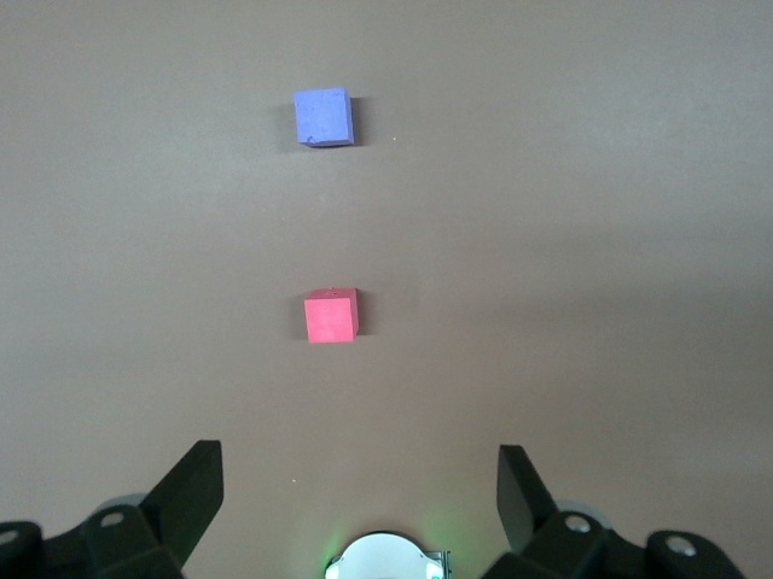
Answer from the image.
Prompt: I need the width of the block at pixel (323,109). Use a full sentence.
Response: Side to side, the width of the block at pixel (323,109) is about 0.066 m.

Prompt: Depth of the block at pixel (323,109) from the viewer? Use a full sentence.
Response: The z-distance from the camera to the block at pixel (323,109) is 0.550 m.

